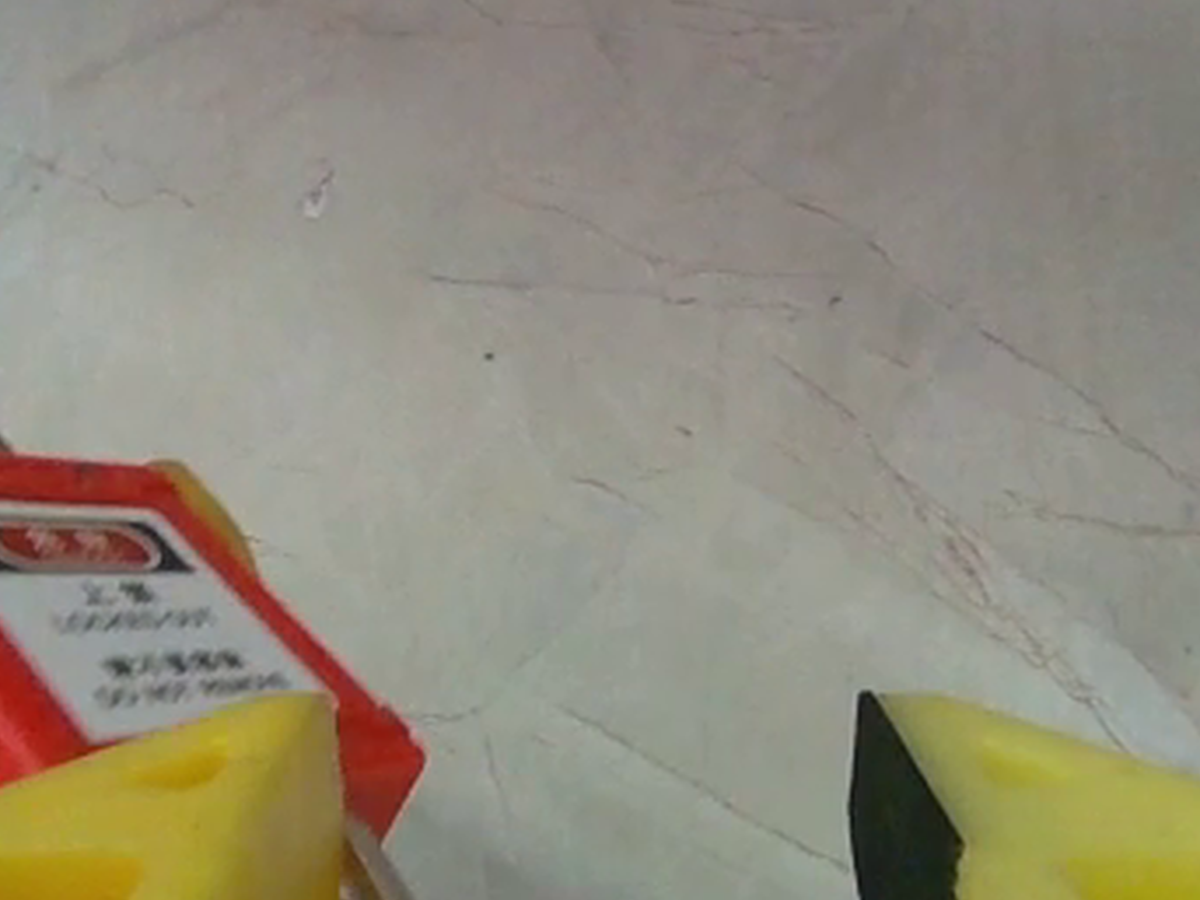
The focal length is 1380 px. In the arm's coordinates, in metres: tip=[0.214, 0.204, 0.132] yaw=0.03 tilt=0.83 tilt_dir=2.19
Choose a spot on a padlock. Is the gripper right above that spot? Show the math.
Padlock: at (50, 628)
Where the gripper would land: (1043, 635)
Offset right in the picture: about -0.040 m
Offset up in the picture: about 0.008 m
Picture right, in the arm's axes = (cos(yaw), sin(yaw)) = (cos(0.03), sin(0.03)) = (1.000, 0.030)
Picture up, in the arm's axes = (-sin(yaw), cos(yaw)) = (-0.030, 1.000)
Move = offset right * picture right + offset up * picture up = -0.040 * (1.000, 0.030) + 0.008 * (-0.030, 1.000) = (-0.040, 0.007) m
New position = tip + move = (0.214, 0.204) + (-0.040, 0.007) = (0.174, 0.211) m
Distance to move = sqrt((-0.040)^2 + 0.007^2) = 0.041 m
Lined up (within 0.02 m)? 0.041 >= 0.02, so no
